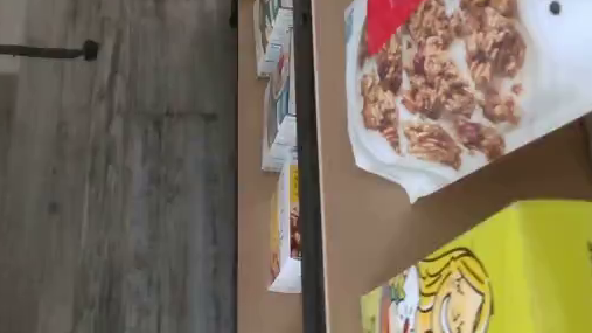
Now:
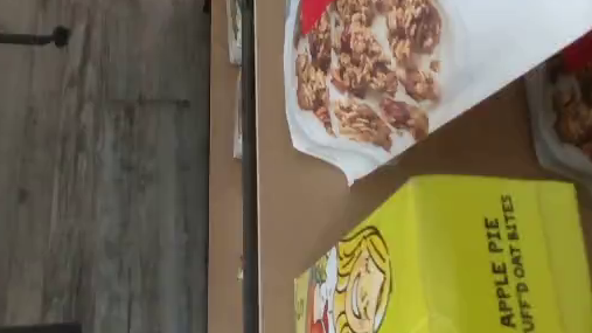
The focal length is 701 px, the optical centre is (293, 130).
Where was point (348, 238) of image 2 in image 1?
[432, 258]
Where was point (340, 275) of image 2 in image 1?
[423, 294]
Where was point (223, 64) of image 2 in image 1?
[251, 77]
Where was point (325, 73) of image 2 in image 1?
[394, 93]
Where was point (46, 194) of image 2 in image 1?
[76, 206]
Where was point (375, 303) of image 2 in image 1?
[471, 323]
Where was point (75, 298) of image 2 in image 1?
[105, 310]
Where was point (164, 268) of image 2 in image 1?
[192, 280]
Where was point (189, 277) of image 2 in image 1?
[218, 289]
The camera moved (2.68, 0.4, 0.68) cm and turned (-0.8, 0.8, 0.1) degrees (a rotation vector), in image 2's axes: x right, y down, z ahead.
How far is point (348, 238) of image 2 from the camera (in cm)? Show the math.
In image 1: (432, 258)
Lens distortion: small
Without the rotation = (432, 258) rotated by (0.8, -0.8, -0.1) degrees = (422, 247)
Shift in x = 422 - 348 = 74 px
Pixels from centre = 422 - 293 = 129 px
Depth = (focal length · move right - pixels from centre · move ahead) / shift = (701 · 2.68 - 129 · 0.68) / 74 = (1878.68 - 87.72) / 74 = 1790.96 / 74 = 24.2 cm
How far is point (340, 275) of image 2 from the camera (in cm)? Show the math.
In image 1: (423, 294)
Lens distortion: small
Without the rotation = (423, 294) rotated by (0.8, -0.8, -0.1) degrees = (413, 283)
Shift in x = 413 - 340 = 73 px
Pixels from centre = 413 - 293 = 120 px
Depth = (focal length · move right - pixels from centre · move ahead) / shift = (701 · 2.68 - 120 · 0.68) / 73 = (1878.68 - 81.6) / 73 = 1797.08 / 73 = 24.6 cm
